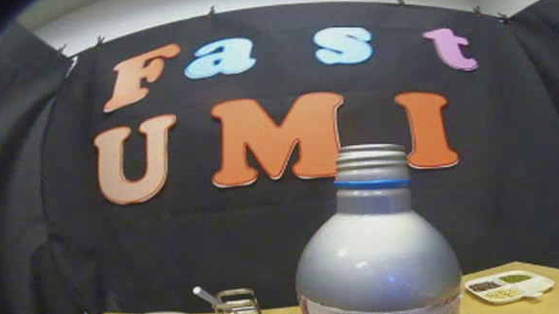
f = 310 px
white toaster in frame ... False
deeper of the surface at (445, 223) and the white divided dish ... The surface at (445, 223)
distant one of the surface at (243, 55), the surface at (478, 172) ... The surface at (243, 55)
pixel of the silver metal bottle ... (374, 266)
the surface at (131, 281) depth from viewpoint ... 805 mm
